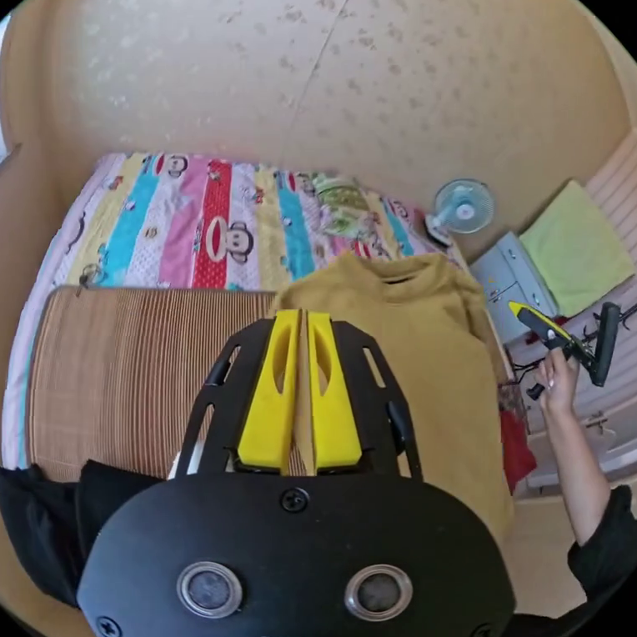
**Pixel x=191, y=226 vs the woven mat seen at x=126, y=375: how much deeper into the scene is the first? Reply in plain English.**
It's 0.274 metres deeper.

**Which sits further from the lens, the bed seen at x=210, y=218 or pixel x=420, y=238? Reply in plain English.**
The more distant is pixel x=420, y=238.

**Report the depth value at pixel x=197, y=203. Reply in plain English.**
It's 0.778 metres away.

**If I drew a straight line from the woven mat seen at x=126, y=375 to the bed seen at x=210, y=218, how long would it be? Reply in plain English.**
About 0.610 metres, straight-line.

